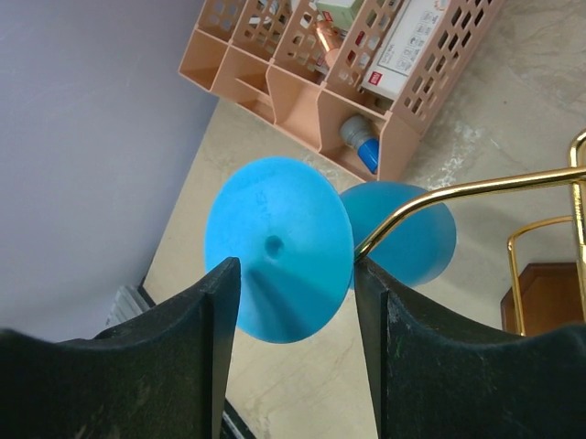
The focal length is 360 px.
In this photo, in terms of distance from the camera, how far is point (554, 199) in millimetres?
312

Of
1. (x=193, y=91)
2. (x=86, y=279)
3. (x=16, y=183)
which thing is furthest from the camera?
(x=86, y=279)

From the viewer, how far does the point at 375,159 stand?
0.383m

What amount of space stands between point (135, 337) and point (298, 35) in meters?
0.411

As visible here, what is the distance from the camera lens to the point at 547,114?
318mm

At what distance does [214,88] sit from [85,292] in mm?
451

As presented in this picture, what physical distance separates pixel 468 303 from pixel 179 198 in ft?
1.568

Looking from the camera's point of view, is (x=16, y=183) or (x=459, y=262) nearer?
(x=459, y=262)

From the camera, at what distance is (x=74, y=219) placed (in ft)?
1.839

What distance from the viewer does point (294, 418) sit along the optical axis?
46.2 centimetres

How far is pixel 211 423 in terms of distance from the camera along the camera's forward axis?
0.098 m

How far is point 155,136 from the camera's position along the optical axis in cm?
58.2

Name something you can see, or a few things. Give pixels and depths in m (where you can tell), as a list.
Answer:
- bowl (417, 233): 0.209 m
- blue wine glass (279, 229)

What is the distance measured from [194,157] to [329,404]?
1.404 feet

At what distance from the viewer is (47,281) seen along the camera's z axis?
1.908 ft

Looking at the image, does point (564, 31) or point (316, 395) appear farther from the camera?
point (316, 395)

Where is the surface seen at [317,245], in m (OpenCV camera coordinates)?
(0.007, 0.008, 0.135)

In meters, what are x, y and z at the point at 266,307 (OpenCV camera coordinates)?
(-0.013, 0.033, 0.144)
